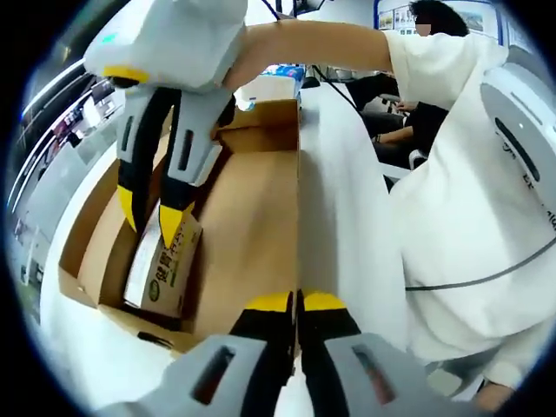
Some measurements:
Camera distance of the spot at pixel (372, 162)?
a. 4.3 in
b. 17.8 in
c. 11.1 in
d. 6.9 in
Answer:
c
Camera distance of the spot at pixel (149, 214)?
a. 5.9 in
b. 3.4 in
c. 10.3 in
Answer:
a
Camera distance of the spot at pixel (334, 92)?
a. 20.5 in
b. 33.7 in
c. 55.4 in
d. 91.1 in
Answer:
a
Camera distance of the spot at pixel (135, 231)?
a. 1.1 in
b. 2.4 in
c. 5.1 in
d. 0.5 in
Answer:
c
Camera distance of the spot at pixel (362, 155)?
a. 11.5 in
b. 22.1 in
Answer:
a
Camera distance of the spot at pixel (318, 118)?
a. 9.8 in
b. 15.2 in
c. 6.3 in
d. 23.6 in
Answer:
b
